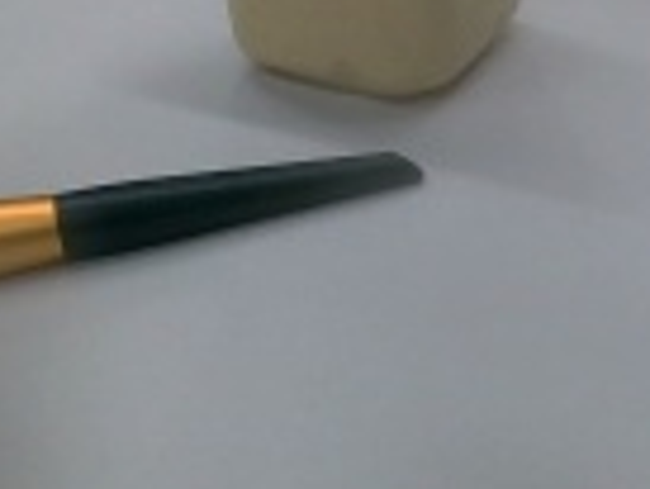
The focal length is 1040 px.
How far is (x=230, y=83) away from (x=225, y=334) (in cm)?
12.5

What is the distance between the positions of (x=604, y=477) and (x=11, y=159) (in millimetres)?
201

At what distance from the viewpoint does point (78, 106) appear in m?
0.338

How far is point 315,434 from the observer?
218mm

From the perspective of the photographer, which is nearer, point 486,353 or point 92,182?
point 486,353

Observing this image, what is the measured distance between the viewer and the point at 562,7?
372 mm

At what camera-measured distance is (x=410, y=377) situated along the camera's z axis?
0.228m

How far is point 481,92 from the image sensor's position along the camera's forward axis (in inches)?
12.83

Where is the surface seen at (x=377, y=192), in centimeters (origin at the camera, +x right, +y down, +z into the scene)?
(1.5, -1.5, 28.6)

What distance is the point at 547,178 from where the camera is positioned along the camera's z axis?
0.934 feet

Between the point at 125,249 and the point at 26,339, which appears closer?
the point at 26,339

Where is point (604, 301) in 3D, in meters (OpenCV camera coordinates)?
(0.066, 0.013, 0.243)

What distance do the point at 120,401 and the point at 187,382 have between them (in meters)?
0.015

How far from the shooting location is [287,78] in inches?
13.51

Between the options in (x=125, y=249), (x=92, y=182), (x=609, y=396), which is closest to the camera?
(x=609, y=396)

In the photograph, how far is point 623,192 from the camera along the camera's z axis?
27.8 cm

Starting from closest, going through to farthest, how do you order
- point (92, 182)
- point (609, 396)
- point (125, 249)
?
1. point (609, 396)
2. point (125, 249)
3. point (92, 182)

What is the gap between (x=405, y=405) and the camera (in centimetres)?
22.2

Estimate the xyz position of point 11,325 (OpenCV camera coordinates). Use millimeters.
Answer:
(-76, 19, 254)

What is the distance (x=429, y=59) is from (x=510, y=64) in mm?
41

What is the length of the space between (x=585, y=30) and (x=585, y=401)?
6.95 inches
